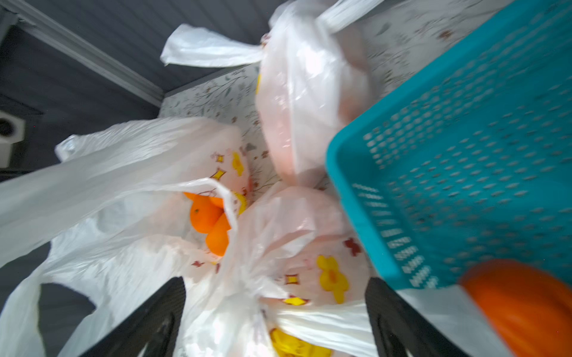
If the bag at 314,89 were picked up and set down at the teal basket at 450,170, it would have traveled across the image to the right.
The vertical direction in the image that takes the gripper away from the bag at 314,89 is down.
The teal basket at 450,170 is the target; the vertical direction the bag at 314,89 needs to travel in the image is down.
